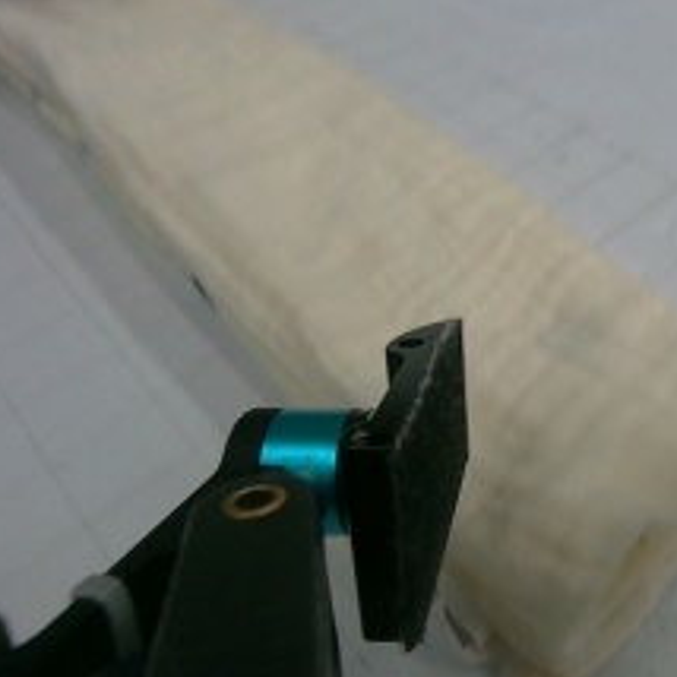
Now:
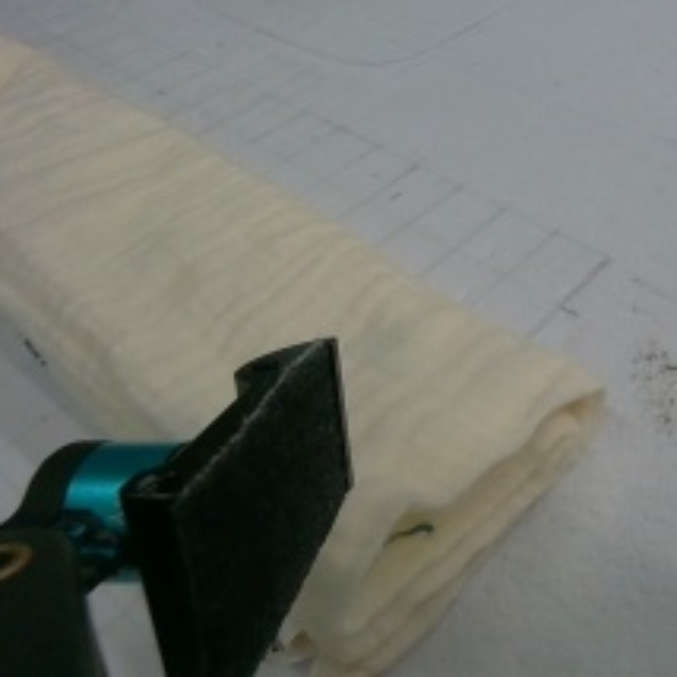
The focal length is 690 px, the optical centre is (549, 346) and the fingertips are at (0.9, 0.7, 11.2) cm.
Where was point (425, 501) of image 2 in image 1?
[660, 522]
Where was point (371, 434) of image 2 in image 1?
[585, 442]
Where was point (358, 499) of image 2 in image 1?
[587, 515]
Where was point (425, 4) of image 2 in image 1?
out of view
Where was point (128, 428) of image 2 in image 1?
[310, 394]
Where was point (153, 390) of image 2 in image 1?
[346, 361]
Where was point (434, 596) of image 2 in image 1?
[638, 609]
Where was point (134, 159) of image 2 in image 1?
[306, 94]
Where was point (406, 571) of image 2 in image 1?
[622, 588]
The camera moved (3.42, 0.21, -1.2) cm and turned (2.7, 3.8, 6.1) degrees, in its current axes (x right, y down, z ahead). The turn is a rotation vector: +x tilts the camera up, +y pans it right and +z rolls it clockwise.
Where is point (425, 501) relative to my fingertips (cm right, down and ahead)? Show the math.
Same point in image 1: (660, 522)
Lens distortion: small
With the camera's turn undone = (660, 522) rotated by (-2.7, -3.8, -6.1) degrees = (634, 545)
Parallax in x = 634 - 425 = 209 px
Pixels from centre = 634 - 549 = 85 px
Depth = (focal length * move right - pixels from centre * move ahead) / parallax = (690 * 3.42 - 85 * (-1.2)) / 209 = (2359.8 - (-102)) / 209 = 2461.8 / 209 = 11.8 cm
Right of the camera = (x - centre x) * depth / focal length = (425 - 549) * 11.8 / 690 = -2.1 cm
Down from the camera = (y - centre y) * depth / focal length = (501 - 346) * 11.8 / 690 = 2.7 cm
Offset = (right, down, depth) - fingertips = (-2.1, 2.7, 11.8) - (0.9, 0.7, 11.2) = (-3.0, 2.0, 0.6) cm
Between the fingers? no
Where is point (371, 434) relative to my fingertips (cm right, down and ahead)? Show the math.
Same point in image 1: (585, 442)
Lens distortion: small
With the camera's turn undone = (585, 442) rotated by (-2.7, -3.8, -6.1) degrees = (551, 473)
Parallax in x = 551 - 371 = 180 px
Pixels from centre = 551 - 549 = 2 px
Depth = (focal length * move right - pixels from centre * move ahead) / parallax = (690 * 3.42 - 2 * (-1.2)) / 180 = (2359.8 - (-2.4)) / 180 = 2362.2 / 180 = 13.1 cm
Right of the camera = (x - centre x) * depth / focal length = (371 - 549) * 13.1 / 690 = -3.4 cm
Down from the camera = (y - centre y) * depth / focal length = (434 - 346) * 13.1 / 690 = 1.7 cm
Offset = (right, down, depth) - fingertips = (-3.4, 1.7, 13.1) - (0.9, 0.7, 11.2) = (-4.3, 1.0, 1.9) cm
Between the fingers? maybe
